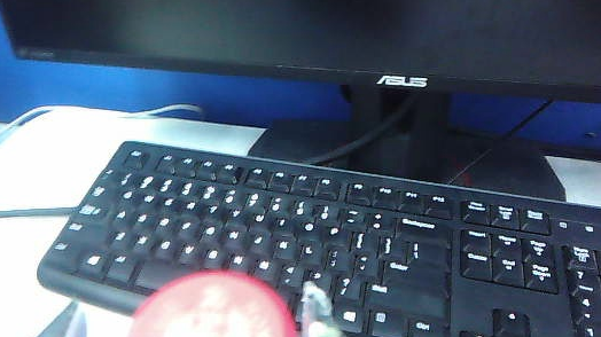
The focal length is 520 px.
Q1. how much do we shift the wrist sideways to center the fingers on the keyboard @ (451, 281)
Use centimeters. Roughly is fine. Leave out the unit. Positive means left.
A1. -14

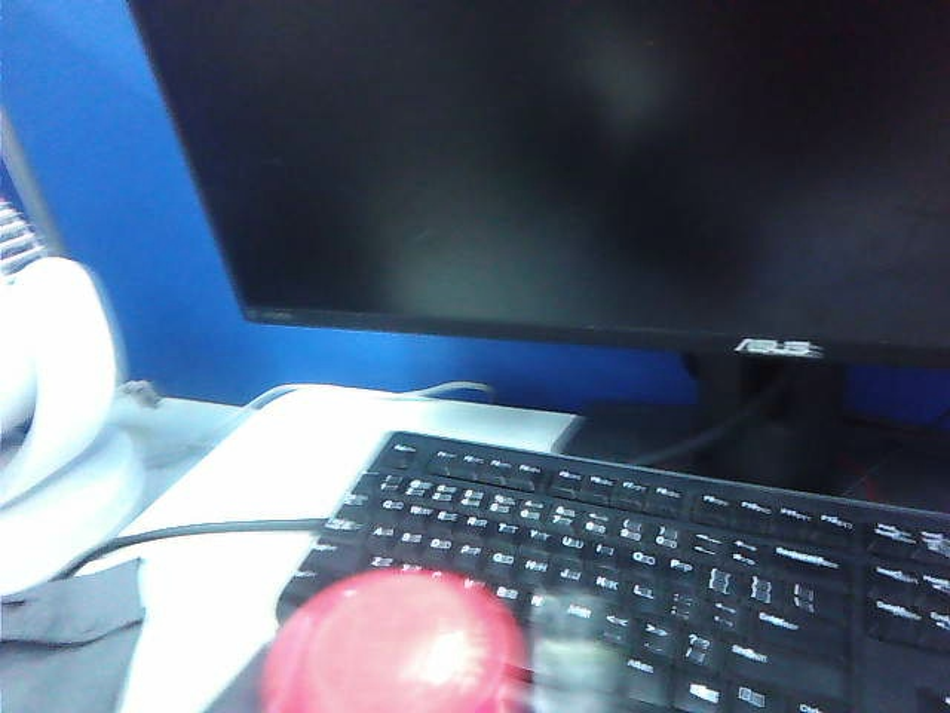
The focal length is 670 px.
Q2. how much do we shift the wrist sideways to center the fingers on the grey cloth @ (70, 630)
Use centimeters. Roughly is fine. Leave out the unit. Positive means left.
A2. 22

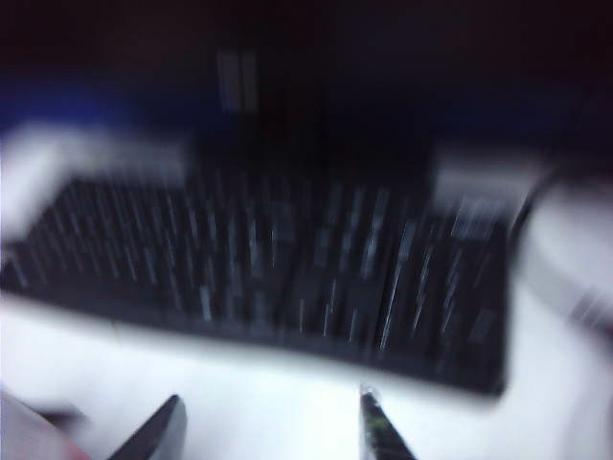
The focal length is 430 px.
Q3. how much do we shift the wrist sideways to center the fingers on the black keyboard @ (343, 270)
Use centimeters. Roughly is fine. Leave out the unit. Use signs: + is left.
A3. -3

